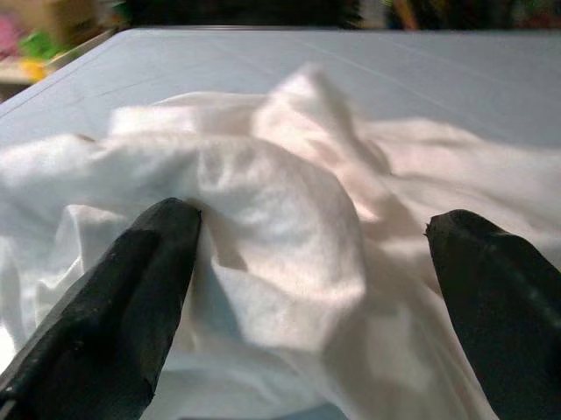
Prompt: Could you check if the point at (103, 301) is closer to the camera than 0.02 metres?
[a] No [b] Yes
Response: a

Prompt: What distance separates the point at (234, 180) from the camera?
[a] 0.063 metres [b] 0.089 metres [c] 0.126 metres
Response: b

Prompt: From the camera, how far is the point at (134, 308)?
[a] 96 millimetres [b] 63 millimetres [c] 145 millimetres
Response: b

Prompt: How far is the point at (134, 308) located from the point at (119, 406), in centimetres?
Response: 1.8 centimetres

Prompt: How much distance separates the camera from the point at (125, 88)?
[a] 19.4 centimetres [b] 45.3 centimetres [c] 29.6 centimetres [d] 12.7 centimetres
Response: b

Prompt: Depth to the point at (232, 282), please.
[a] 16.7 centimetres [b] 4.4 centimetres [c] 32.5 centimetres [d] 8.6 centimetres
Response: d

